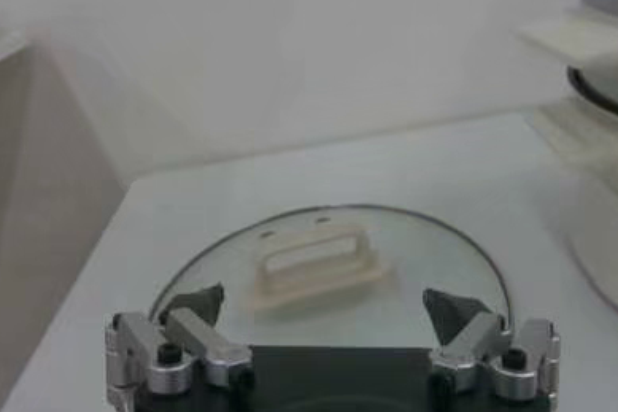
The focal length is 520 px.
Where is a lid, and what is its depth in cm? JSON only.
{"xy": [328, 271], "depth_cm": 39.0}
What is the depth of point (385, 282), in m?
0.420
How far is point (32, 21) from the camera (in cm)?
60.1
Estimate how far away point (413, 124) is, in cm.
66.6
